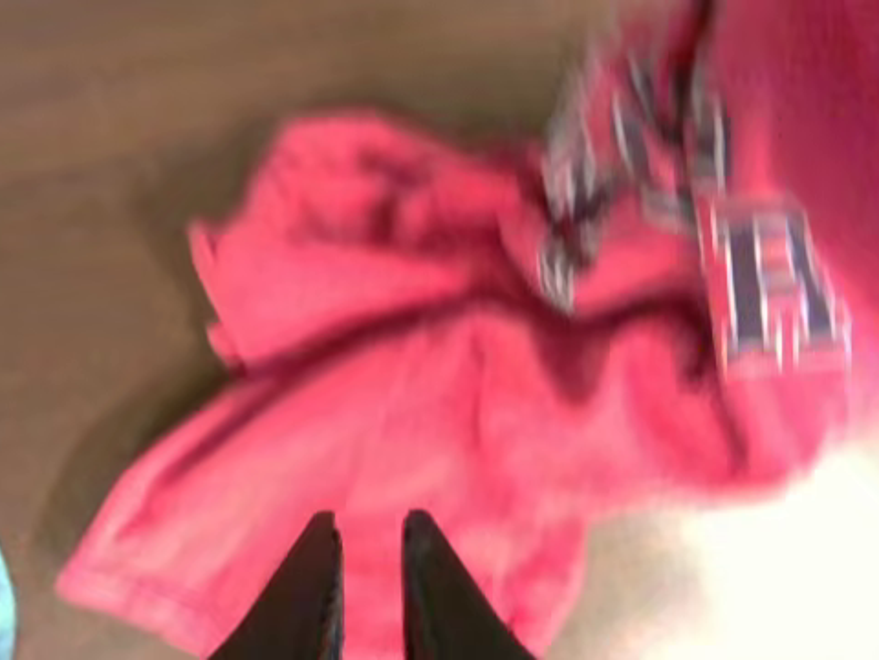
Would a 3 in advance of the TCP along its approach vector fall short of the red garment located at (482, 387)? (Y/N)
Y
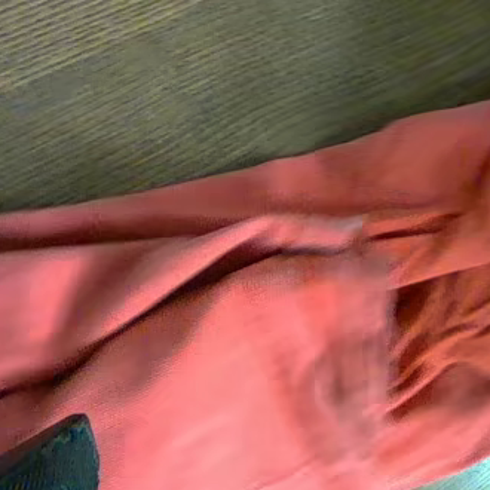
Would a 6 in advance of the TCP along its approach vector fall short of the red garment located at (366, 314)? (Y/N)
N
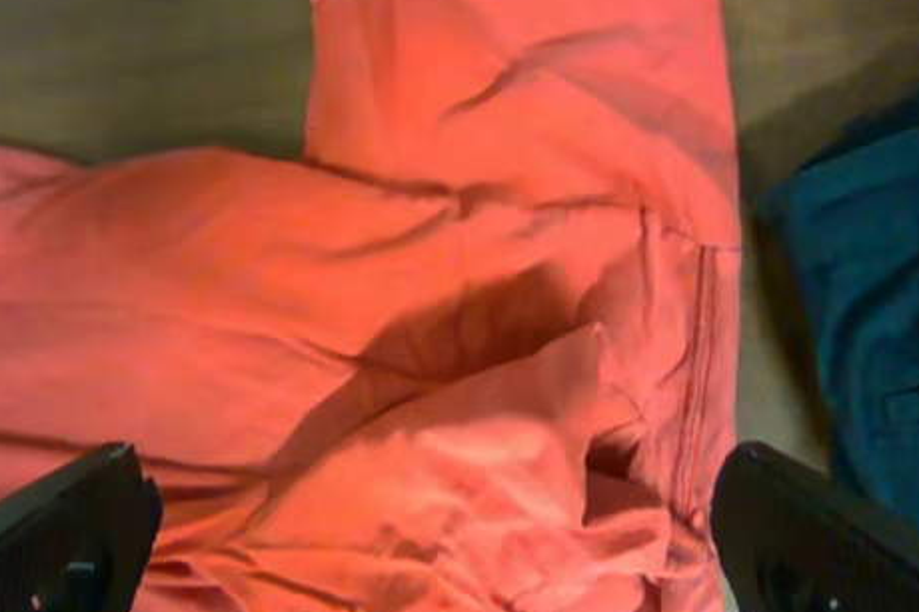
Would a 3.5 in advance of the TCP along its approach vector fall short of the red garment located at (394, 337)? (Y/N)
Y
